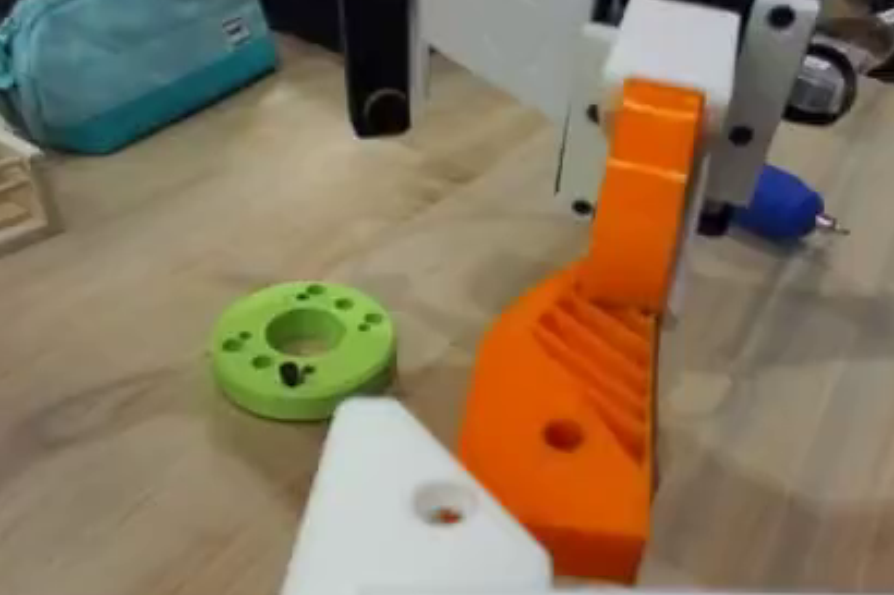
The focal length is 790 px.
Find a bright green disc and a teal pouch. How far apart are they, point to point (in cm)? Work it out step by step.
Bright green disc: at (304, 345), depth: about 40.9 cm
Teal pouch: at (129, 44), depth: about 54.1 cm
Difference across the image: about 25.6 cm
Depth difference = 54.1 - 40.9 = 13.2 cm
Straight-line distance = sqrt(difference across the image^2 + depth difference^2) = sqrt(25.6^2 + 13.2^2) = 28.8 cm
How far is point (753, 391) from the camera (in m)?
0.43
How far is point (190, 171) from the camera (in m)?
0.53
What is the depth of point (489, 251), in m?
0.51
